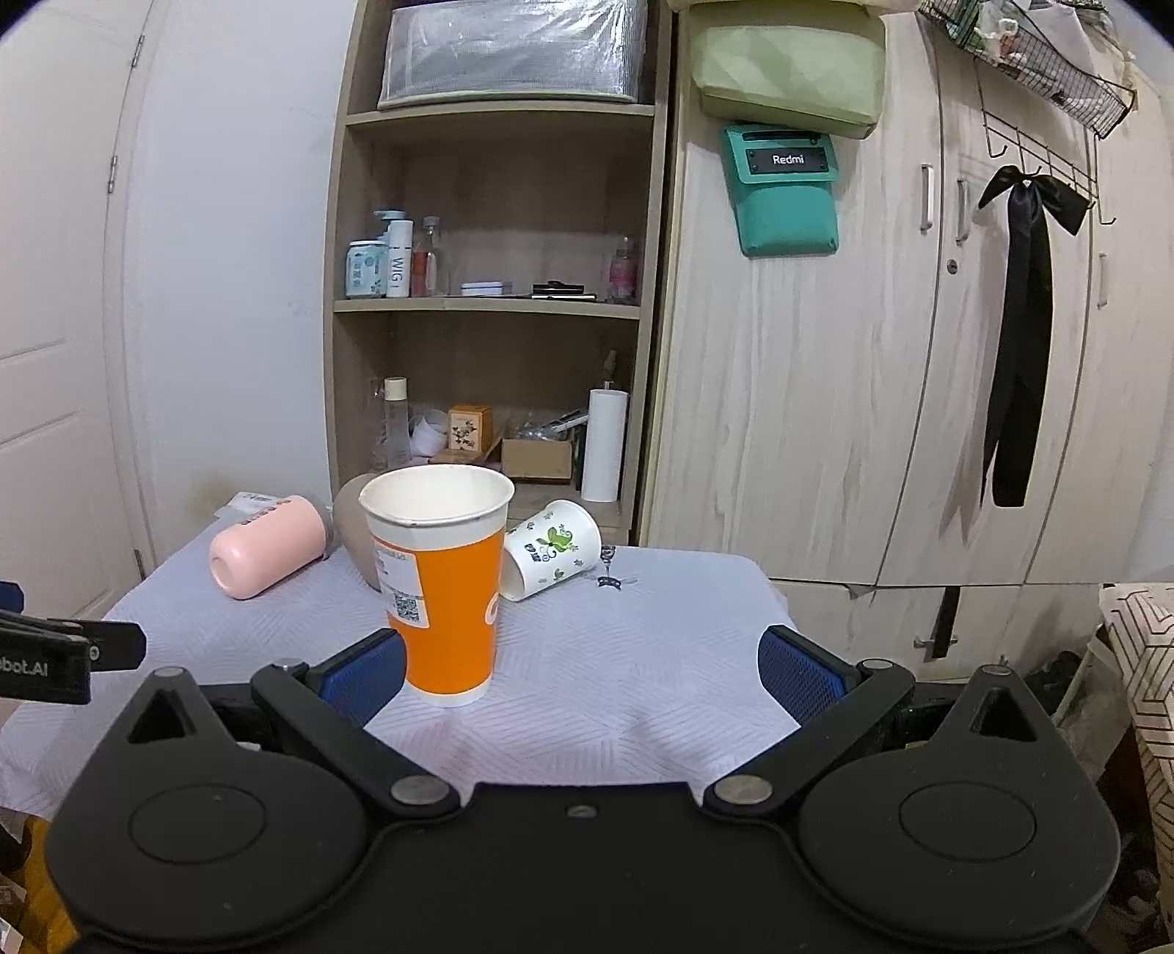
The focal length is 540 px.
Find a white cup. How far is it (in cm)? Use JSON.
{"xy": [556, 544], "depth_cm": 42.4}
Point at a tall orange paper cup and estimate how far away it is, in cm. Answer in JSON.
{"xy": [462, 534], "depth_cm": 25.9}
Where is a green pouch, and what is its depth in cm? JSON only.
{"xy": [780, 173], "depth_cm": 52.0}
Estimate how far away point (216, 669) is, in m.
0.292
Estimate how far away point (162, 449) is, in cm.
108.9
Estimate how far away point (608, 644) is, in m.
0.383
